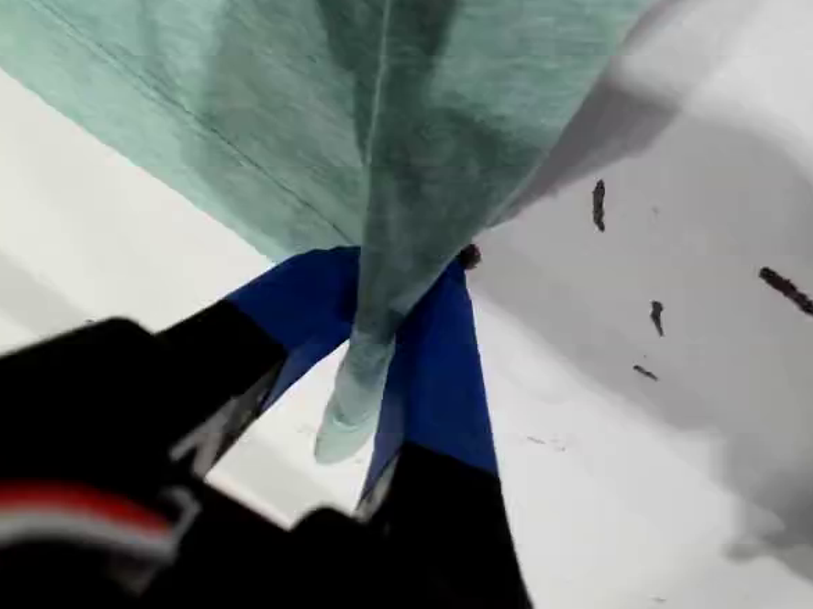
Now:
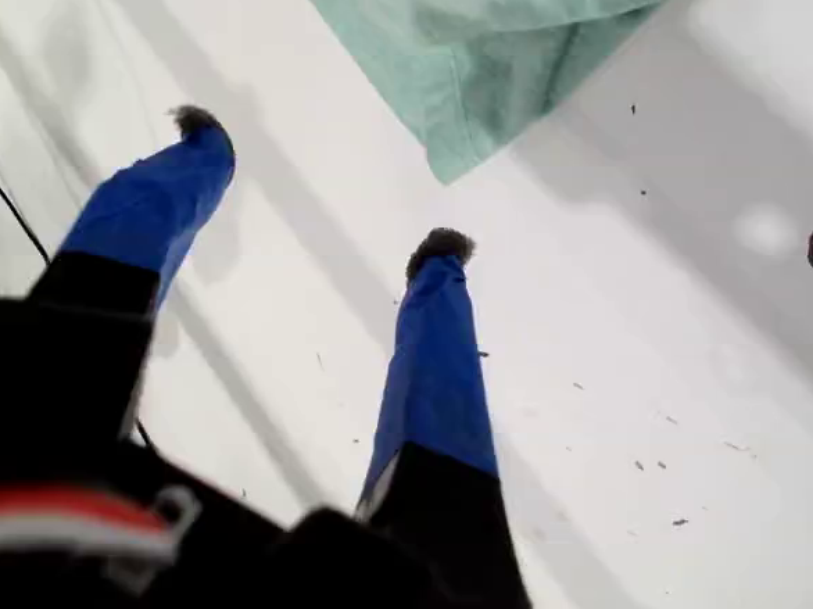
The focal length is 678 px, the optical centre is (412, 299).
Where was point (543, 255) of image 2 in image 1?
[233, 252]
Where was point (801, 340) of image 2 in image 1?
[557, 320]
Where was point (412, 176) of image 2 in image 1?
[25, 169]
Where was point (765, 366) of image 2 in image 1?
[525, 352]
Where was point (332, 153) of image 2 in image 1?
out of view
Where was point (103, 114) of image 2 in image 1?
out of view
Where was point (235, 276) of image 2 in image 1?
out of view
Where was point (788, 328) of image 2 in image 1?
[540, 307]
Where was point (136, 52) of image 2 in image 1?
out of view
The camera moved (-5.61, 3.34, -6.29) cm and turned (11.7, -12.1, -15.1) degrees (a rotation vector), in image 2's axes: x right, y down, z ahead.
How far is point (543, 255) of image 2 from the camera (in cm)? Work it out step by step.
In image 1: (233, 252)
Lens distortion: small
Without the rotation = (233, 252) rotated by (-11.7, 12.1, 15.1) degrees = (379, 364)
Parallax in x = 379 - 543 = -164 px
Pixels from centre = 379 - 412 = -33 px
Depth = (focal length · move right - pixels from centre · move ahead) / parallax = (678 · (-5.61) - (-33) · (-6.29)) / (-164) = (-3803.58 - 207.57) / (-164) = -4011.15 / (-164) = 24.5 cm
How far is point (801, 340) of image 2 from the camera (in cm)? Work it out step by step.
In image 1: (557, 320)
Lens distortion: small
Without the rotation = (557, 320) rotated by (-11.7, 12.1, 15.1) degrees = (692, 529)
Parallax in y = 529 - 340 = 189 px
Pixels from centre = 529 - 299 = 230 px
Depth = (focal length · move down - pixels from centre · move ahead) / parallax = (678 · 3.34 - 230 · (-6.29)) / 189 = (2264.52 - (-1446.7)) / 189 = 3711.22 / 189 = 19.6 cm
